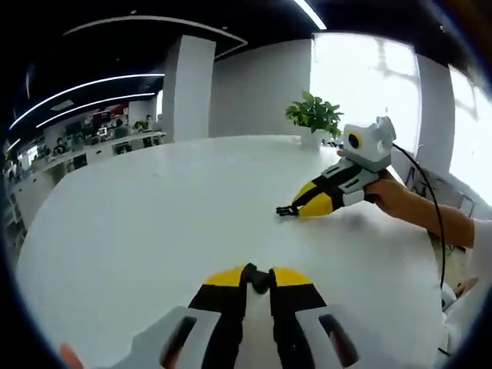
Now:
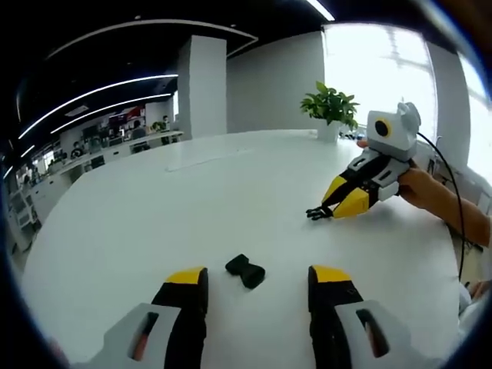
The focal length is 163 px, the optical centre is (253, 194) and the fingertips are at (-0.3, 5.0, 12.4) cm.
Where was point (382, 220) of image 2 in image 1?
[352, 223]
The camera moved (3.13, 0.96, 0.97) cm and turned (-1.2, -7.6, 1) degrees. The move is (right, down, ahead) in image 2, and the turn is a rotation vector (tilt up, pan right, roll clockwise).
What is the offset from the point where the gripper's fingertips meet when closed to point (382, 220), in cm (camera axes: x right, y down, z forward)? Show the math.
Same point in image 1: (352, 223)
Lens distortion: too large to triangulate
Depth ≈ 18.4 cm
Right of the camera ≈ 19.2 cm
Down from the camera ≈ 3.8 cm
From the fingertips = (right, down, depth) - fingertips = (19.2, 3.8, 18.4) - (-0.3, 5.0, 12.4) = (19.5, -1.2, 6.0) cm
If I closed now, would that point be between the fingertips? no
